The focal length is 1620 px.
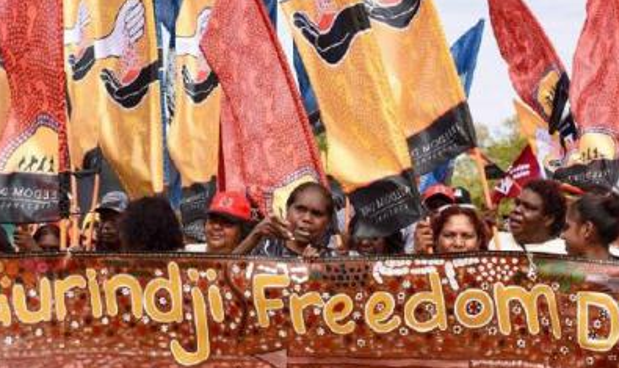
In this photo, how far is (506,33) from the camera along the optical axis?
45.9 ft

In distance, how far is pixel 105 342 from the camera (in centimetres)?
537

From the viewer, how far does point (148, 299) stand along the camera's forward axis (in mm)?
5438

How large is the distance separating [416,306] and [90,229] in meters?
4.56

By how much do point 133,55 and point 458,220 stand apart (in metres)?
4.70

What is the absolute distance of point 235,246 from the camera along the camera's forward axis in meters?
8.54

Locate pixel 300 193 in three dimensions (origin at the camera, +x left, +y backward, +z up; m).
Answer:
(0.04, -7.72, -0.04)

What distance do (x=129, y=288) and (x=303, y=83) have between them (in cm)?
954

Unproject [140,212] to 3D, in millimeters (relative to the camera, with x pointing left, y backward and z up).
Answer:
(747, -7122, -124)

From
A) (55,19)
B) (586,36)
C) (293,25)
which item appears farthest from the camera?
(586,36)

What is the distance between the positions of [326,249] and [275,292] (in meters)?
2.57

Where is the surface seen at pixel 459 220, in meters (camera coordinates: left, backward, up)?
(-0.70, -7.56, -0.17)

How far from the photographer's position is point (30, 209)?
719 centimetres

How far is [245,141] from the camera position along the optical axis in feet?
28.4

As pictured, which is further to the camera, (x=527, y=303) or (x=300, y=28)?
(x=300, y=28)

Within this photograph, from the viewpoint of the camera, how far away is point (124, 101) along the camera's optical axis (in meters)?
11.5

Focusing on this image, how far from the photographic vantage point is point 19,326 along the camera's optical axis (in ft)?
17.6

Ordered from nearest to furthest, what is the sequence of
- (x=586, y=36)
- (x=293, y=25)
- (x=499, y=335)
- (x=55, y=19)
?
(x=499, y=335)
(x=55, y=19)
(x=293, y=25)
(x=586, y=36)

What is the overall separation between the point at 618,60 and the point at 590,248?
1162mm

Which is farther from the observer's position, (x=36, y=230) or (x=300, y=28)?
(x=36, y=230)

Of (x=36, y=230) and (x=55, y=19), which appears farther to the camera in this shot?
(x=36, y=230)

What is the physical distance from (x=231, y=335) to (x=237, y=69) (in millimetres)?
3789

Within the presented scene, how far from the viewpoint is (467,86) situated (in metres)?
17.4
